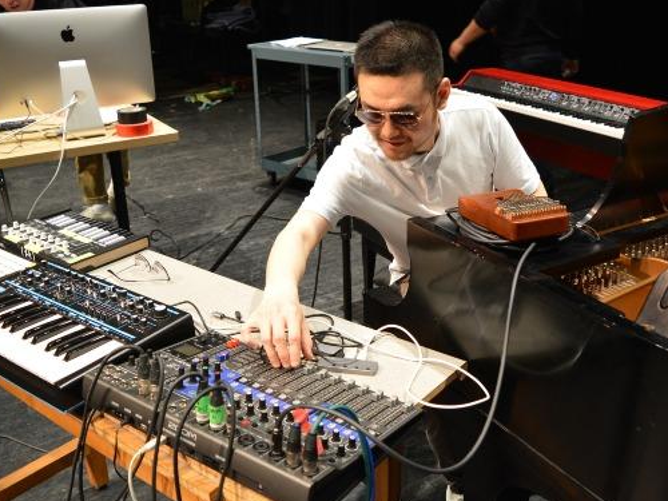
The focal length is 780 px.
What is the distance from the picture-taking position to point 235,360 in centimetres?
148

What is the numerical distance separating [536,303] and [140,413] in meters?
0.70

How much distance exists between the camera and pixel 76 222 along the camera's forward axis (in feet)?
7.22

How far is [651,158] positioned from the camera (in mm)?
1686

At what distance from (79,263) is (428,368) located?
950 mm

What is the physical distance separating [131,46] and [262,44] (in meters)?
1.62

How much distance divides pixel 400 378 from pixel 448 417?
0.28m

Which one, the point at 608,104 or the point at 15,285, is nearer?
the point at 15,285

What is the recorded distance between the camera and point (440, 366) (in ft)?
4.91

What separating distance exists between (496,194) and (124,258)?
100 cm

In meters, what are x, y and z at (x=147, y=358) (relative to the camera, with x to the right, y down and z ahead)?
(-0.33, 0.19, 1.42)

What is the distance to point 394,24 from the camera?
1868 mm

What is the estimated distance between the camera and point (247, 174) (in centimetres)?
542

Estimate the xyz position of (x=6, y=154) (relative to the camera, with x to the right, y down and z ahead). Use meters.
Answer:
(-1.22, -0.36, 3.00)

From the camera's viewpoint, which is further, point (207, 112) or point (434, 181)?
point (207, 112)

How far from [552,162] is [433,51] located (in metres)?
2.68

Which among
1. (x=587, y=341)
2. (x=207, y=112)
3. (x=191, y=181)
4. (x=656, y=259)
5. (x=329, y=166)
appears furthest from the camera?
(x=207, y=112)

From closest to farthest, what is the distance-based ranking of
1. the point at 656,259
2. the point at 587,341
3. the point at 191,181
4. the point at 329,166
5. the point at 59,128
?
the point at 587,341 → the point at 656,259 → the point at 329,166 → the point at 59,128 → the point at 191,181

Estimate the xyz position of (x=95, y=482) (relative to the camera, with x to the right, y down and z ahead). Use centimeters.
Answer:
(-73, 71, 243)

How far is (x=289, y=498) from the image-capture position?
1137 millimetres

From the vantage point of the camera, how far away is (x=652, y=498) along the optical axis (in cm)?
122

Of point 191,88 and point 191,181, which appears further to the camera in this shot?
point 191,88

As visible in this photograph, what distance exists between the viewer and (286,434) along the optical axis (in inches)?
48.3
